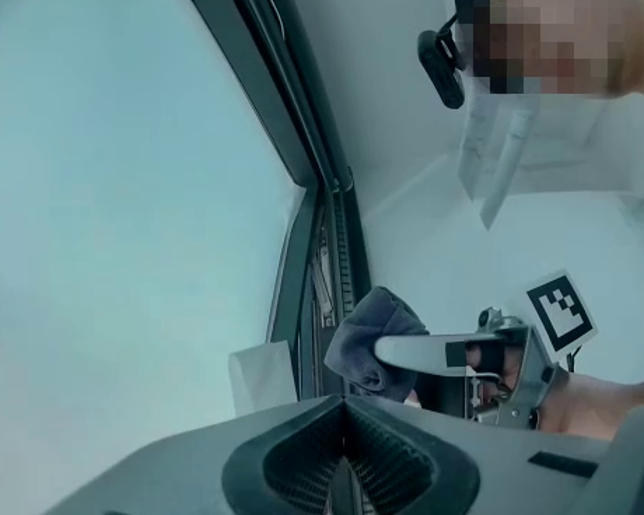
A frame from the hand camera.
Of the two, the spot at pixel <349, 424> and the spot at pixel <402, 370>, the one nearest the camera is the spot at pixel <349, 424>.
In this photo, of the spot at pixel <332, 316> and the cloth near <374, 344>, the one closer to the camera is the cloth near <374, 344>.
Between the spot at pixel <392, 455> and the spot at pixel <276, 202>, the more distant from the lens is the spot at pixel <276, 202>.
The spot at pixel <445, 431> has a depth from the camera of 5.3cm.
